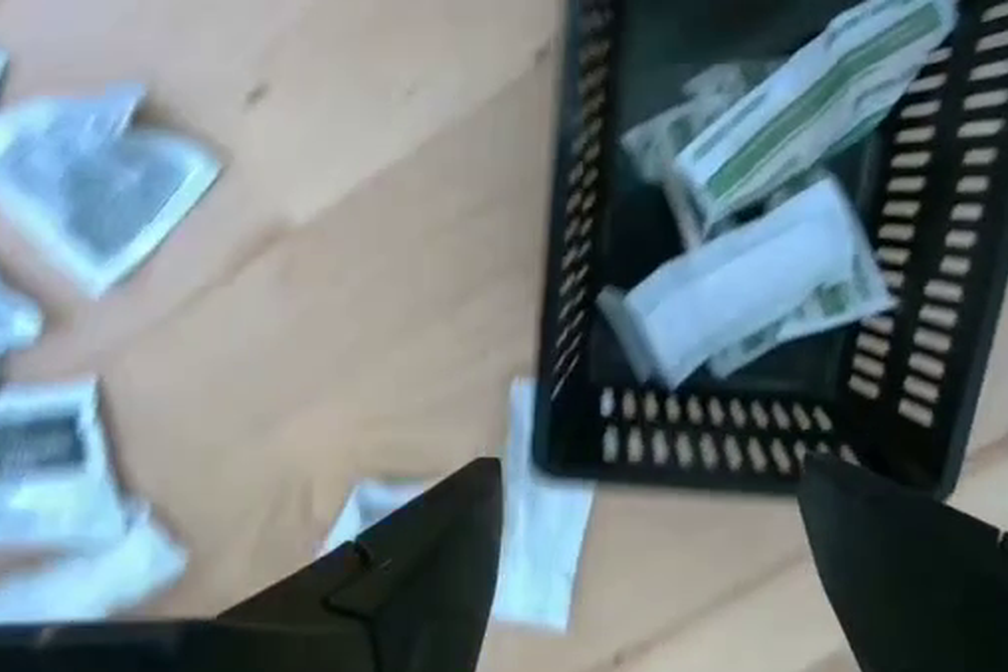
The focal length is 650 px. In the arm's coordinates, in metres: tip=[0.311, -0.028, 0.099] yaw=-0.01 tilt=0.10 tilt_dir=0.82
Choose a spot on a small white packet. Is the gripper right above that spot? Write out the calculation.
Small white packet: at (46, 504)
Where the gripper would land: (601, 340)
Gap right in the picture ≈ -0.179 m
Gap up in the picture ≈ -0.050 m
Picture right, in the arm's axes = (cos(yaw), sin(yaw)) = (cos(-0.01), sin(-0.01)) = (1.000, -0.010)
Picture up, in the arm's axes = (-sin(yaw), cos(yaw)) = (0.010, 1.000)
Move = gap right × picture right + gap up × picture up = -0.179 × (1.000, -0.010) + (-0.050) × (0.010, 1.000) = (-0.179, -0.048) m
Target = tip + move = (0.311, -0.028) + (-0.179, -0.048) = (0.132, -0.076) m
Distance to move = √((-0.179)² + (-0.048)²) = 0.185 m
Lined up (within 0.02 m)? 0.185 ≥ 0.02, so no
